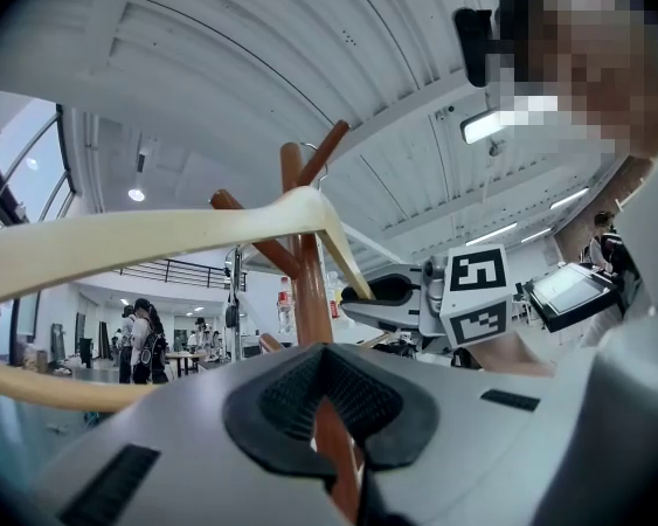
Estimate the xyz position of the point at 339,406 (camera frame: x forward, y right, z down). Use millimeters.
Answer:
(89, 7, 86)

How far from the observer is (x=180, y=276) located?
3832 millimetres

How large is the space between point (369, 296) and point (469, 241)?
4.970 meters

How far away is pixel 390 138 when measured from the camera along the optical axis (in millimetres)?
1406

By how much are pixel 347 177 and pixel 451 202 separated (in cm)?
200.4

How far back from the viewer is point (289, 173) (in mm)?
205

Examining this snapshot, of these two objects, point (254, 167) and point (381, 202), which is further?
point (381, 202)

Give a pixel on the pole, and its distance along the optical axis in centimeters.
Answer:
(306,281), 15.6 centimeters

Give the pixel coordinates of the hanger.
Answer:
(126, 244)

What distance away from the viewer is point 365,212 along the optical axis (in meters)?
2.511

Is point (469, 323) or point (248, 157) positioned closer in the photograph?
point (469, 323)

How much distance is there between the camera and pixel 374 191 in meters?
2.078

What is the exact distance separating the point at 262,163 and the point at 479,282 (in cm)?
174.1

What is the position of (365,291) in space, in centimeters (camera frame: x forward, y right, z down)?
(21.3, 4.4, 3.5)

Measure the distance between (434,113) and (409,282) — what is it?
184.0 cm

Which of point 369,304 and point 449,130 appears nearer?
point 369,304

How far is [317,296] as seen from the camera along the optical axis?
155mm

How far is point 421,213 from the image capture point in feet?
9.220

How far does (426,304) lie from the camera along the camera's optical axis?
0.176 m
